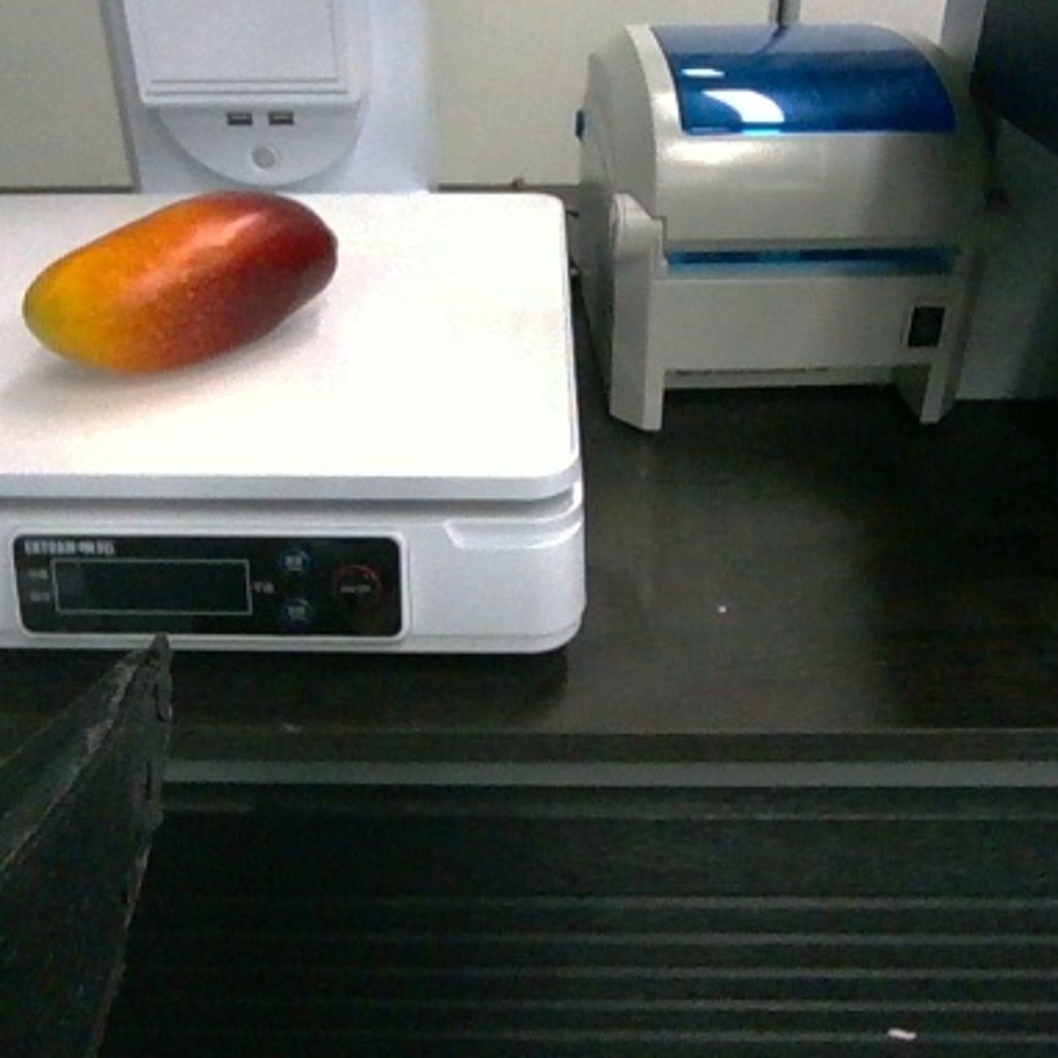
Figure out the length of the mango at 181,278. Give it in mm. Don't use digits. One hundred thirteen millimetres
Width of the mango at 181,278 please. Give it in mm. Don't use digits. Fifty-six millimetres
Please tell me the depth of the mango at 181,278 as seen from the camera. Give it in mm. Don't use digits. Four hundred two millimetres
